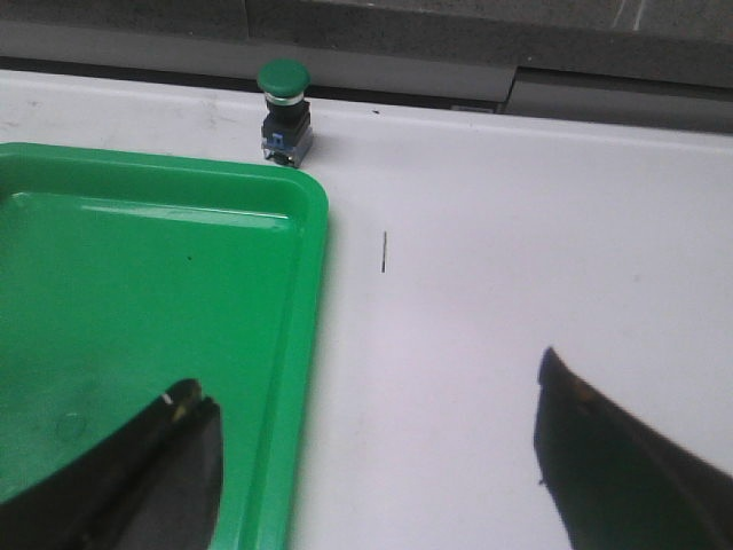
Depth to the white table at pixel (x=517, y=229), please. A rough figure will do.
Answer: ~44 centimetres.
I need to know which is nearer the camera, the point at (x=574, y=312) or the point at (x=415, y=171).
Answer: The point at (x=574, y=312).
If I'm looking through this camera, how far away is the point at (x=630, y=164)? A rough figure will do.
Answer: ~49 centimetres.
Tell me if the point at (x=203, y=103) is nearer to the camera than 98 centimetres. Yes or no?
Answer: Yes.
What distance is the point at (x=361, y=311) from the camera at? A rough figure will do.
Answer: ~38 centimetres.
